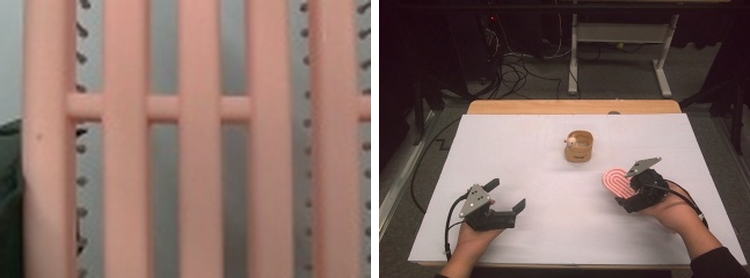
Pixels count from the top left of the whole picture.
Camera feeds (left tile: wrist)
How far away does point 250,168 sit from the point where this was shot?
3.0 inches.
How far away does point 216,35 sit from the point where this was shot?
3.0 inches.
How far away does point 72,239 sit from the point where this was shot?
3.0 inches.
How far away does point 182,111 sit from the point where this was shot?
3.0 inches.
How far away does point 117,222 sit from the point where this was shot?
2.8 inches.
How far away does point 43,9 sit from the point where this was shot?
3.0 inches.
